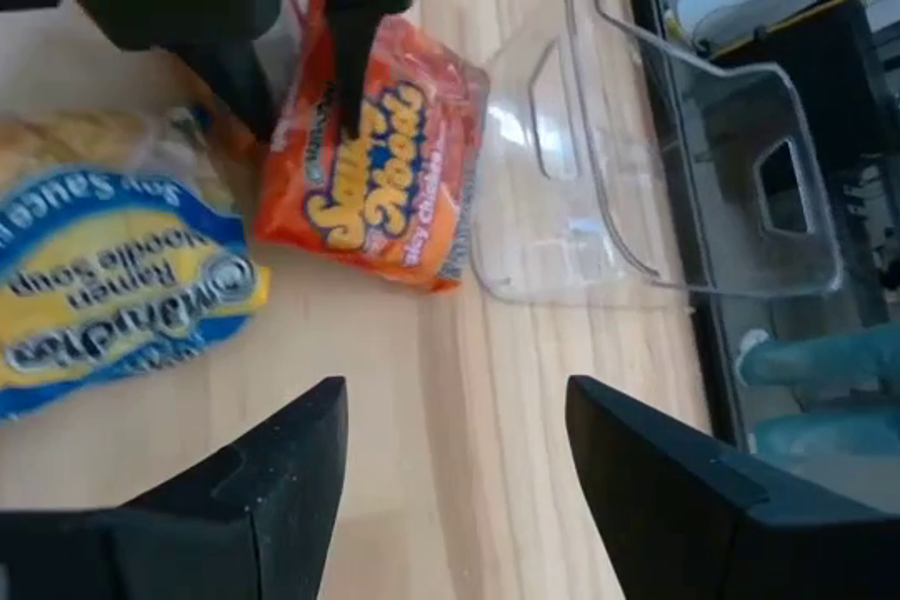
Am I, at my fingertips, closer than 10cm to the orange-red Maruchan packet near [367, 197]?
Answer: nope
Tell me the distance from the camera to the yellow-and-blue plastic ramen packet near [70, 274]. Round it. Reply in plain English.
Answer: Around 18cm.
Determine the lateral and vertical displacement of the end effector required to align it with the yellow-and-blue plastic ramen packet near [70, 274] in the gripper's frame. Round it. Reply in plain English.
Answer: You'd go 12cm left and 0cm up.
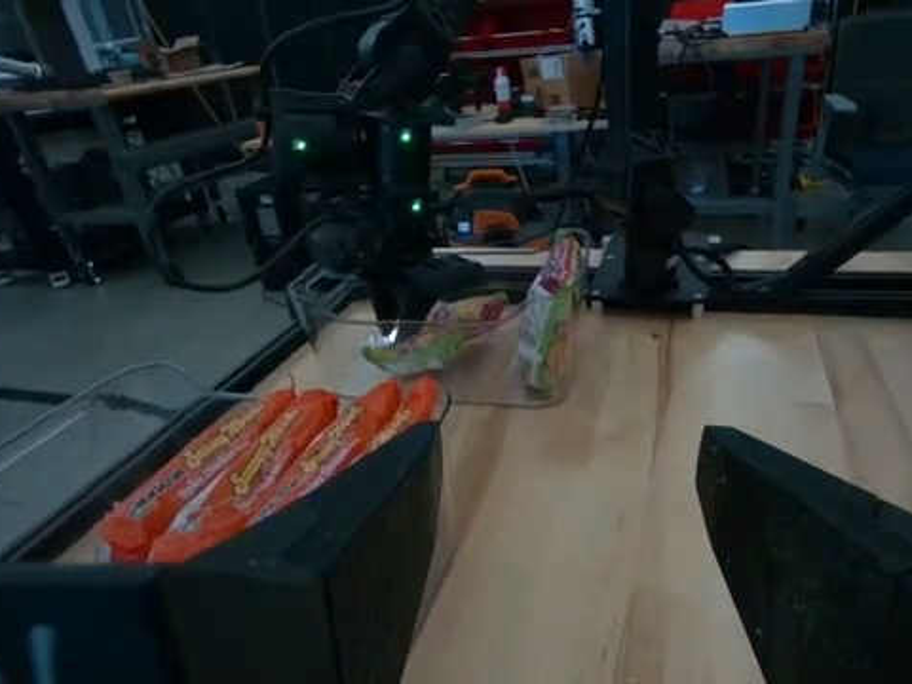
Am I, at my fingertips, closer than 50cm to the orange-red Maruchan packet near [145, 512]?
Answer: yep
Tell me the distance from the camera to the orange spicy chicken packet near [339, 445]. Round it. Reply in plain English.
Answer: Around 32cm.
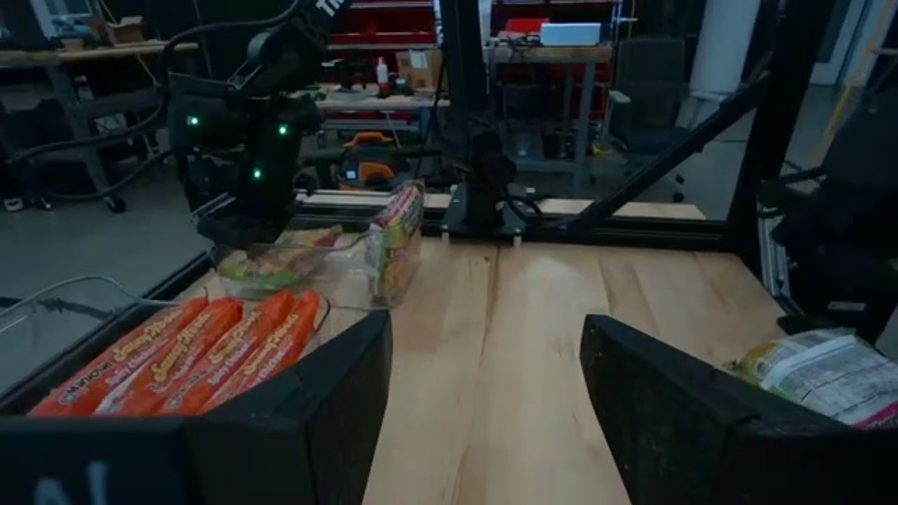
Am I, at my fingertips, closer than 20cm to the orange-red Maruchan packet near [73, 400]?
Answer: nope
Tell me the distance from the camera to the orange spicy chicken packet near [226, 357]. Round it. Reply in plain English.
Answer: Around 29cm.
